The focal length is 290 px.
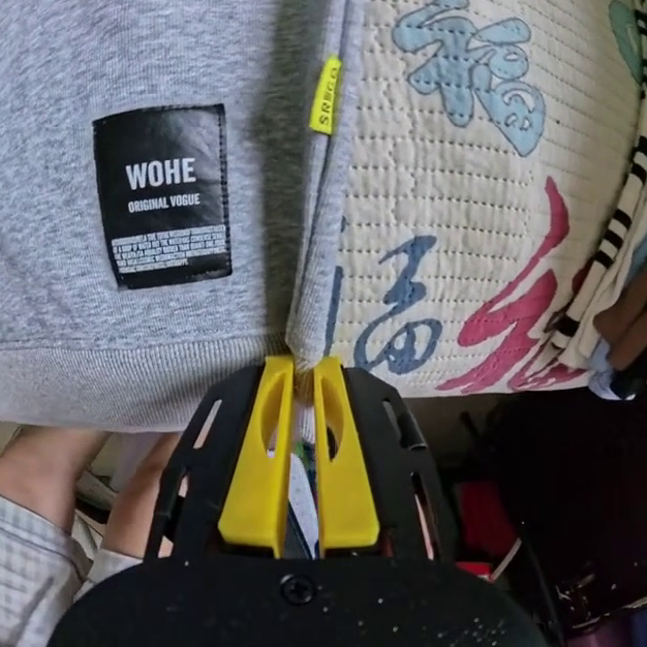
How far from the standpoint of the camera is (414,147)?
16.1 cm

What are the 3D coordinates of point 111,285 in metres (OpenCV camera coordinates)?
(-0.125, -0.027, 0.147)

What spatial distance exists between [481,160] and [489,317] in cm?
12.4

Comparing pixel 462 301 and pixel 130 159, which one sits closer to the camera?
pixel 130 159

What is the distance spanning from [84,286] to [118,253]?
0.110ft

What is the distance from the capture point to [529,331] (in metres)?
0.243

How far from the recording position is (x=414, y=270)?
201mm

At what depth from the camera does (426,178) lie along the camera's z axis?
0.564 ft

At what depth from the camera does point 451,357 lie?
24.3 centimetres

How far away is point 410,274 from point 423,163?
7.5cm

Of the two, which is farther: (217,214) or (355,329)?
(355,329)

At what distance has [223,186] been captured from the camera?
0.467 feet

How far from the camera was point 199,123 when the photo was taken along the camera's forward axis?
0.123 meters

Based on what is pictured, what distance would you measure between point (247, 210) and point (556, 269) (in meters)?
0.254

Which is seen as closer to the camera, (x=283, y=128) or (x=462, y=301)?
(x=283, y=128)

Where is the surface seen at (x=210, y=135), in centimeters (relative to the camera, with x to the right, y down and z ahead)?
(-5.5, -9.7, 12.8)

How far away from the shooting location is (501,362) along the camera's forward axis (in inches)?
10.21

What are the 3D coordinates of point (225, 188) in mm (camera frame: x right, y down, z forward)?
(-50, -72, 143)

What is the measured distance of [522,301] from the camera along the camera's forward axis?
22.0 centimetres

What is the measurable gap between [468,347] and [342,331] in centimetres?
11.7

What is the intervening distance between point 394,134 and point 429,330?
14.2 centimetres
